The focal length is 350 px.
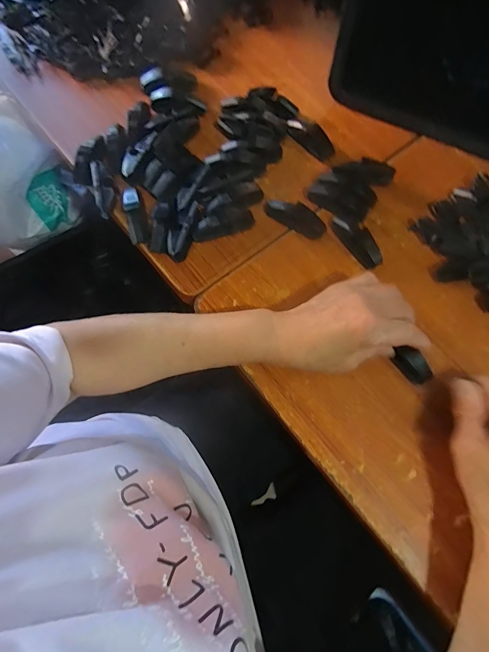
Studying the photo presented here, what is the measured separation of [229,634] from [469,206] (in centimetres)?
48.7

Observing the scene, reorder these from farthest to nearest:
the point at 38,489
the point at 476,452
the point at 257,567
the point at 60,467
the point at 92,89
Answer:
the point at 257,567, the point at 92,89, the point at 476,452, the point at 60,467, the point at 38,489

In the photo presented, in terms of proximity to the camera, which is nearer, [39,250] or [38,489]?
[38,489]

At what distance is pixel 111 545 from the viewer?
23.1 cm

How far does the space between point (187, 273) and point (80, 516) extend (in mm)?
252

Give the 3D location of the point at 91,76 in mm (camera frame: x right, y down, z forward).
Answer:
(-206, -336, 496)

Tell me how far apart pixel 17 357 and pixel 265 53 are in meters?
0.528

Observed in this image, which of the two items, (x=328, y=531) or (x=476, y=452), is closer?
(x=476, y=452)

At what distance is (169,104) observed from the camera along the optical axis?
461mm

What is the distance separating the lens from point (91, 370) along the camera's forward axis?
0.317 m

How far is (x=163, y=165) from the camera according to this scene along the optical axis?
16.69 inches

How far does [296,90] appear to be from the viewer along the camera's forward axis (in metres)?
0.502

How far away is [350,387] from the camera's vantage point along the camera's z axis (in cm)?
35.1

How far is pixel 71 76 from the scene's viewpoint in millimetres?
499

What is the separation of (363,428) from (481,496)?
0.105 m

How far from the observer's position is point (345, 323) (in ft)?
0.994

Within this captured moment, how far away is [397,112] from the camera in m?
0.500

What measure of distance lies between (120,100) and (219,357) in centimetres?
40.0

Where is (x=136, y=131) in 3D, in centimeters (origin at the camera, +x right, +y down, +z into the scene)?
(-13.0, -23.5, 44.1)

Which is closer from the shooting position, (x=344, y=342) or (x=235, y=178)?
(x=344, y=342)

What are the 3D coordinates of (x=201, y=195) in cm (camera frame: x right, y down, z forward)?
(-4.9, -15.0, 41.3)

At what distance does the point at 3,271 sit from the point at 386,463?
2.543ft

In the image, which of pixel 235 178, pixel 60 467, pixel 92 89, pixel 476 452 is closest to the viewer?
pixel 60 467
